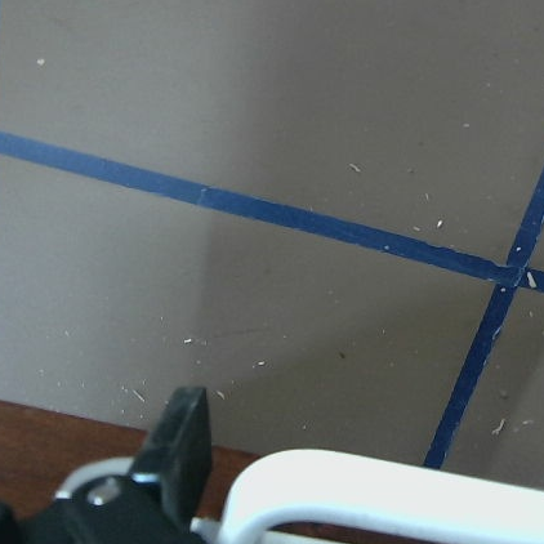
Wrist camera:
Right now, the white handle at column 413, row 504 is 1.2 inches from the gripper tips.
